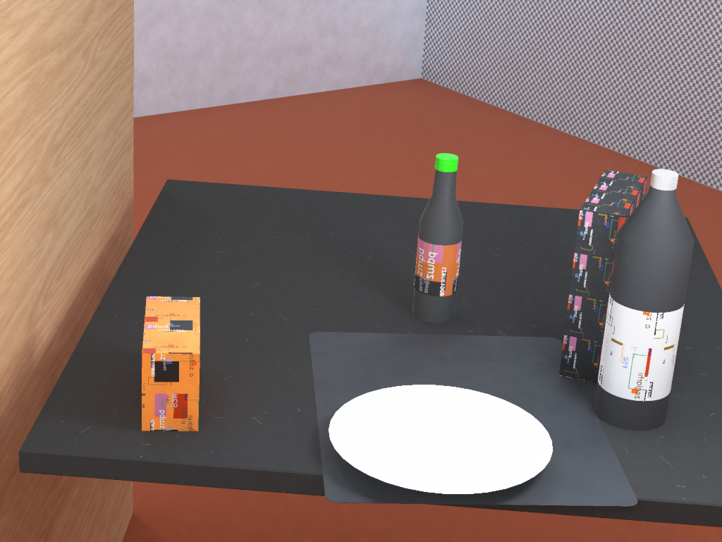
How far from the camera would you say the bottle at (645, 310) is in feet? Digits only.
5.5

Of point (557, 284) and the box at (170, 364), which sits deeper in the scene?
point (557, 284)

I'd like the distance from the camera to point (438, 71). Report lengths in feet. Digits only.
19.2

